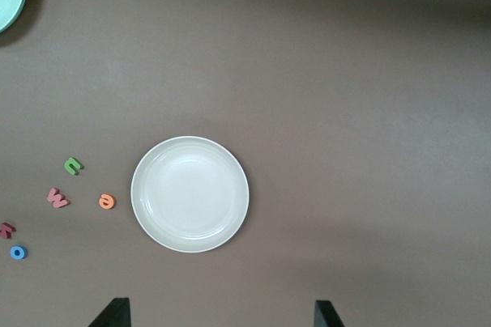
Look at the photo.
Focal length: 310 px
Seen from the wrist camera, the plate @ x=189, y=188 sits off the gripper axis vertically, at 2.4 centimeters up.
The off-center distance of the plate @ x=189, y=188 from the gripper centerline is 8.4 centimeters to the left.
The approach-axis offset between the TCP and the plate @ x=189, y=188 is 38.5 centimeters.
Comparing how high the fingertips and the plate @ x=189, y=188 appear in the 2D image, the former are lower.
